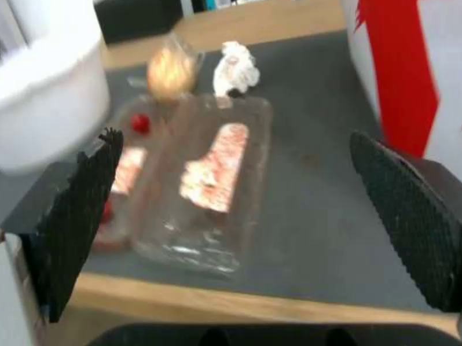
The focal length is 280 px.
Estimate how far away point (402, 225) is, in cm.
9.4
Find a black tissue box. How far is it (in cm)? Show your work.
Location: (146, 10)
Endpoints: (98, 21), (179, 0)
Size in the image = √((179 − 98)² + (21 − 0)²) = 84 px
Actual size ≈ 23.5 cm
Depth = focal length × actual size / size in the image = 280 × 23.5 / 84 = 78.3 cm
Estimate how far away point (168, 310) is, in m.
0.23
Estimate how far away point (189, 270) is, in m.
0.25
